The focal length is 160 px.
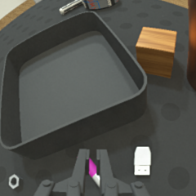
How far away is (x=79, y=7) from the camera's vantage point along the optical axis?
383mm

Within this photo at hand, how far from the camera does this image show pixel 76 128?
0.152 metres

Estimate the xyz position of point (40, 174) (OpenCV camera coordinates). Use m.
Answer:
(-0.068, 0.087, 0.167)

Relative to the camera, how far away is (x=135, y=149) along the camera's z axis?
16.0 cm

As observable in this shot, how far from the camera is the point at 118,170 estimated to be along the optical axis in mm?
151

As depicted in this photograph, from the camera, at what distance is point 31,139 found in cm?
14.3

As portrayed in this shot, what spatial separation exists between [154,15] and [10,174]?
36.3 cm

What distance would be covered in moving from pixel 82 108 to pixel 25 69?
6.13 inches

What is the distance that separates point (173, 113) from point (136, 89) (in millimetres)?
52

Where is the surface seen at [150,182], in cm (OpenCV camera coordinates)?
(5.2, 7.9, 13.7)

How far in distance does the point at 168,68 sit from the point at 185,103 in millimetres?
45

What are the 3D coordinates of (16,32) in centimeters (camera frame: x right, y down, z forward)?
(-22.8, -20.0, 41.4)

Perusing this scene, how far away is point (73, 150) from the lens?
6.88 inches

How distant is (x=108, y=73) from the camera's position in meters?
0.221

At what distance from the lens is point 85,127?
156 millimetres

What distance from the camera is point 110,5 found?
0.339 metres

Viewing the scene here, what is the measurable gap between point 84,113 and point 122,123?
0.158 ft

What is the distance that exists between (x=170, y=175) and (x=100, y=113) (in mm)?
91
